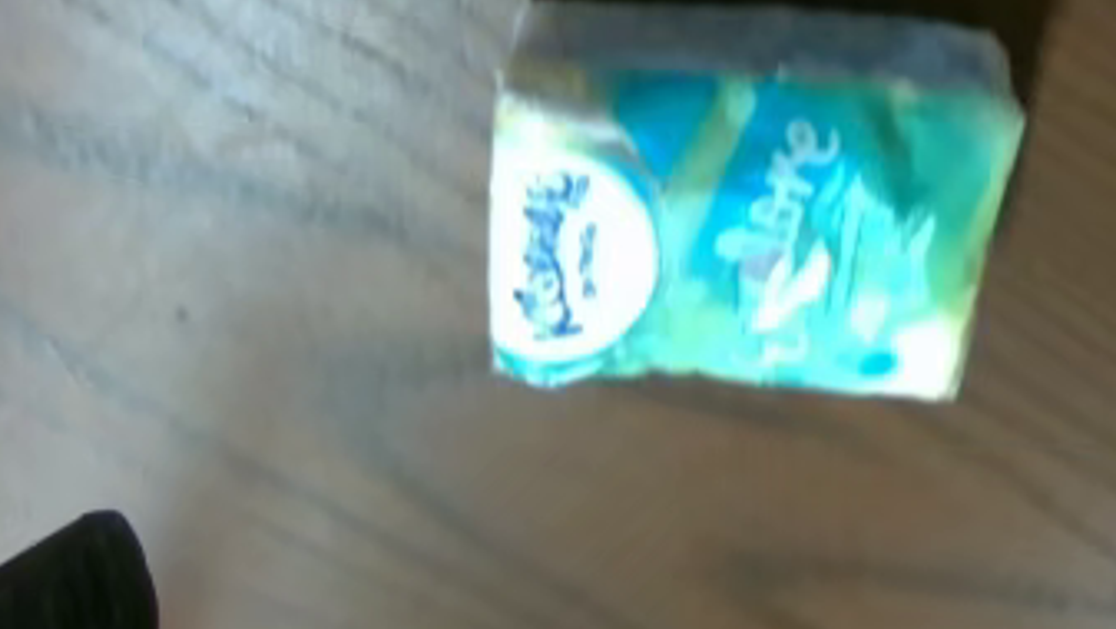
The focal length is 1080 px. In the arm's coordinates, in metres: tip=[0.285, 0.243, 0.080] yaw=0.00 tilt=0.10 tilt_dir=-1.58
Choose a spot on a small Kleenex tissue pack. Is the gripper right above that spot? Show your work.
Small Kleenex tissue pack: at (756, 153)
Where the gripper would land: (664, 226)
Error right in the image ≈ 0.012 m
Error up in the image ≈ 0.010 m
Image right, in the arm's axes = (cos(yaw), sin(yaw)) = (cos(0.00), sin(0.00)) = (1.000, 0.000)
Image up, in the arm's axes = (-sin(yaw), cos(yaw)) = (0.000, 1.000)
Move = error right × image right + error up × image up = 0.012 × (1.000, 0.000) + 0.010 × (0.000, 1.000) = (0.012, 0.010) m
Goal = tip + move = (0.285, 0.243) + (0.012, 0.010) = (0.297, 0.253) m
Length of the move = √(0.012² + 0.010²) = 0.016 m
Lined up (within 0.02 m)? 0.016 < 0.02, so yes
